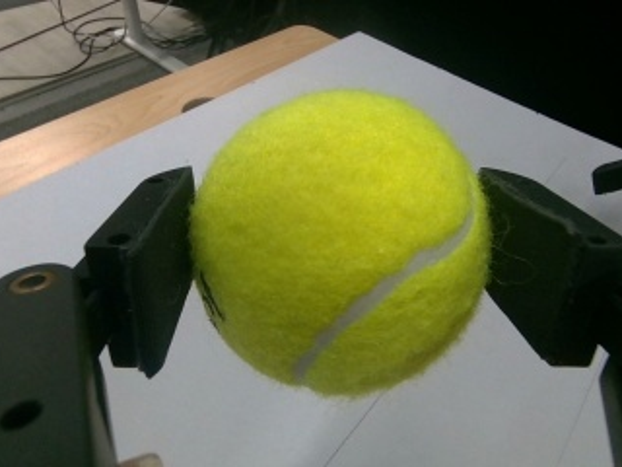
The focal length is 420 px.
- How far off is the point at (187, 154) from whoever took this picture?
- 14.6 in
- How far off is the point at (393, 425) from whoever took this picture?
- 9.1 in
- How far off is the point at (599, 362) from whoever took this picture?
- 10.6 in
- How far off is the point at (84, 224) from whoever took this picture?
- 12.1 in
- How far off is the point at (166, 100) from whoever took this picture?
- 18.2 in
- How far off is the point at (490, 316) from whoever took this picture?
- 11.3 in
